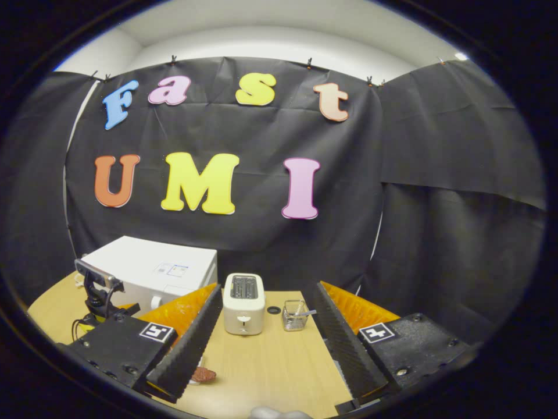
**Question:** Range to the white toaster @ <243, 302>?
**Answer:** 0.475 metres

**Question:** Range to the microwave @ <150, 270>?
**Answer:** 0.403 metres

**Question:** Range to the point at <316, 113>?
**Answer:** 0.812 metres

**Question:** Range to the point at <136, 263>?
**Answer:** 0.415 metres

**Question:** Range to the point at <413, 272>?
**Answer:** 0.592 metres

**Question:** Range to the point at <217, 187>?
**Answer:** 0.811 metres

